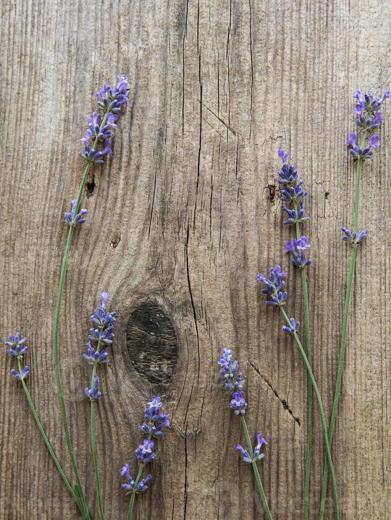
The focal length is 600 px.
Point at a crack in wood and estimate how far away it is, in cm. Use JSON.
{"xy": [276, 393], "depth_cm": 27.8}
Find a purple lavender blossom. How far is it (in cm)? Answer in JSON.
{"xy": [105, 120], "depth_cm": 28.2}
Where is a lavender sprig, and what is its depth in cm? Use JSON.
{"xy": [20, 377], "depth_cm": 27.5}
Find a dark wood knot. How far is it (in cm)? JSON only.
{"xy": [152, 345], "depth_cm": 27.9}
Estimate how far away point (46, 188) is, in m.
0.287
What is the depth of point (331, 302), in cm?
28.0
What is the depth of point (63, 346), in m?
0.281
